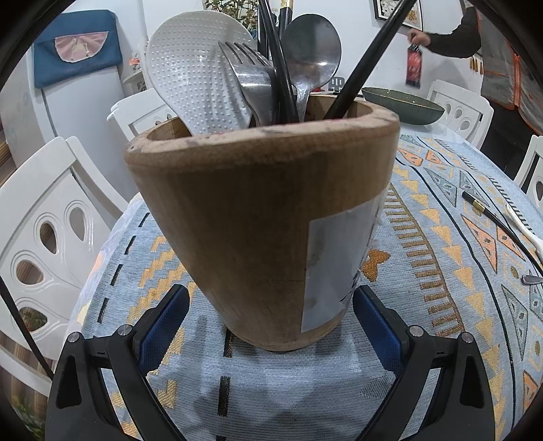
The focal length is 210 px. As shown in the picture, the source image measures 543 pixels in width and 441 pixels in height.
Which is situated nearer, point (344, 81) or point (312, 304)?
point (312, 304)

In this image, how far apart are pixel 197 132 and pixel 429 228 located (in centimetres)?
21.0

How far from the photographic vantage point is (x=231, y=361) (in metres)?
0.108

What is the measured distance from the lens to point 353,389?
8.6cm

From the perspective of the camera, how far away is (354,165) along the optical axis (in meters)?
0.035

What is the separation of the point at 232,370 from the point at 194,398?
0.032 m

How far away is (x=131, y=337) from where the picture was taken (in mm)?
62

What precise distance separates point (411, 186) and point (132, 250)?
32.8 centimetres

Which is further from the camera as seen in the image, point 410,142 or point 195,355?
point 410,142

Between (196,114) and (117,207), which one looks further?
(117,207)

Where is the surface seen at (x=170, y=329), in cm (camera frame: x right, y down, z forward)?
(-4.9, 5.1, 8.7)

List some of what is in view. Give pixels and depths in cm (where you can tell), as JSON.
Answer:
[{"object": "wooden holder", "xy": [265, 217], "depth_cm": 3.9}, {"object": "rice paddle", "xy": [197, 78], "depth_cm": 6.7}, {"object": "white spoon", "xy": [524, 227]}, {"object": "loose chopstick", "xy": [499, 224]}]

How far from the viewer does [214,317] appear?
132mm

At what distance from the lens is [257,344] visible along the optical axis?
0.340 feet

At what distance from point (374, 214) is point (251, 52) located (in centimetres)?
8.8

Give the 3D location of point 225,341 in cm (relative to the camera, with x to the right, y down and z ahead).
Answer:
(-2.8, 7.3, 11.9)

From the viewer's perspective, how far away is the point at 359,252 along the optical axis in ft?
0.198

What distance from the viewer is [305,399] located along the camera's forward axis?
8.7cm
